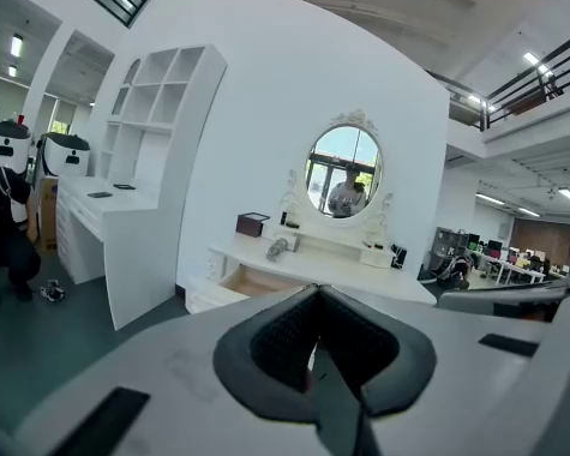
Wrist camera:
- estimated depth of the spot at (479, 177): 2727 mm.
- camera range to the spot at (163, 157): 1273 mm.
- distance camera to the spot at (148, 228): 1027 mm.
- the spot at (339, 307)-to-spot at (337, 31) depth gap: 718 mm.
